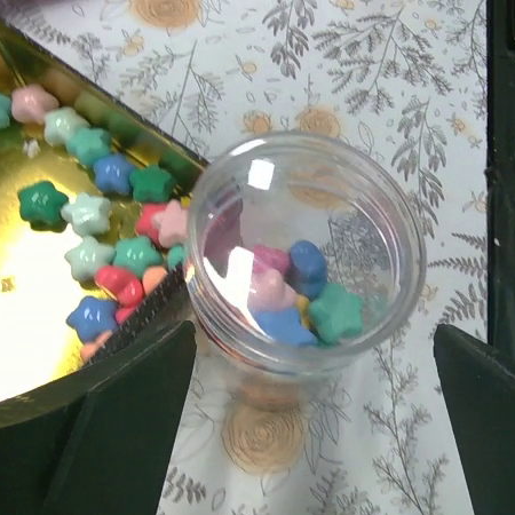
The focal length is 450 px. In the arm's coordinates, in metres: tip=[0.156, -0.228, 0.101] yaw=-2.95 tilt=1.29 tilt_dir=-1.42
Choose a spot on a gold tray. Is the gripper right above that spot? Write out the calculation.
Gold tray: pixel (21, 292)
Where the gripper would land: (290, 380)
Error right in the image ≈ -0.135 m
Error up in the image ≈ 0.037 m
Image right, in the arm's axes = (cos(yaw), sin(yaw)) = (cos(-2.95), sin(-2.95)) = (-0.982, -0.190)
Image up, in the arm's axes = (-sin(yaw), cos(yaw)) = (0.190, -0.982)
Move = error right × image right + error up × image up = -0.135 × (-0.982, -0.190) + 0.037 × (0.190, -0.982) = (0.140, -0.011) m
Goal = tip + move = (0.156, -0.228) + (0.140, -0.011) = (0.296, -0.239) m
Distance to move = √(0.140² + (-0.011)²) = 0.140 m
Lined up (within 0.02 m)? 0.140 ≥ 0.02, so no
